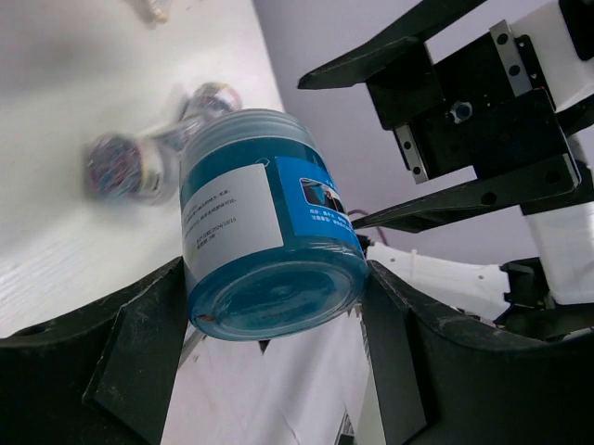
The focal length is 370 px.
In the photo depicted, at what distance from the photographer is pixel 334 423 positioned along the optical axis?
77.8 cm

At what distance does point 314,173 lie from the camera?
13.1 centimetres

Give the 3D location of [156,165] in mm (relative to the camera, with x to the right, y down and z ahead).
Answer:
(-112, -51, 303)

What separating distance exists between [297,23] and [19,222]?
0.58 meters

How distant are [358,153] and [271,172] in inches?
25.80

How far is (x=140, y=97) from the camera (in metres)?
0.37

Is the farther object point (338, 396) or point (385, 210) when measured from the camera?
point (338, 396)

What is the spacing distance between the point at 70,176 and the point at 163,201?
0.08 metres

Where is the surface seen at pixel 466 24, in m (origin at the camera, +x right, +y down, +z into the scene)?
(0.281, -0.322, 0.574)

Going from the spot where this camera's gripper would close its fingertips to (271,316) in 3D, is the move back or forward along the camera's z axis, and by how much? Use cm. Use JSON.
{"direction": "back", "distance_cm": 2.0}

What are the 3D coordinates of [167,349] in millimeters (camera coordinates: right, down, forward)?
(-40, 40, 118)

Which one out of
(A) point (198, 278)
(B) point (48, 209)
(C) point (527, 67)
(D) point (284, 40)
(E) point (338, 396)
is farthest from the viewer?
(E) point (338, 396)

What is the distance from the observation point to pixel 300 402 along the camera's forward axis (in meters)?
0.64

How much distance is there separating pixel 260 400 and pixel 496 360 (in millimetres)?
526

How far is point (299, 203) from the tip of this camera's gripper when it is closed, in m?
0.04

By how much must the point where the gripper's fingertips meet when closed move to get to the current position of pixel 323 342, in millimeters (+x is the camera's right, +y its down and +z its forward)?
(75, 227, 611)

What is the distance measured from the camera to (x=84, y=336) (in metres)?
0.07

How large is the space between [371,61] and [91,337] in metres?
0.22

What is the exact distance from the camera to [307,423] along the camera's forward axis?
0.66m

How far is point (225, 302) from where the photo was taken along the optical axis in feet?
0.38

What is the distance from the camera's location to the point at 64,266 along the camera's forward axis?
282mm

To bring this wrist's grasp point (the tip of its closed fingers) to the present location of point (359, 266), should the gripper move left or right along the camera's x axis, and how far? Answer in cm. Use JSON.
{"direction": "right", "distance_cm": 2.8}

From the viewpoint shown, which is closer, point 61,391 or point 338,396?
point 61,391

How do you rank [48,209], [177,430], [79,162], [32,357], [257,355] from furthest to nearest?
[257,355]
[177,430]
[79,162]
[48,209]
[32,357]

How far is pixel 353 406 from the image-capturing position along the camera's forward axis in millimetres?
898

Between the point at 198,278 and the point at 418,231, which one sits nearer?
the point at 198,278
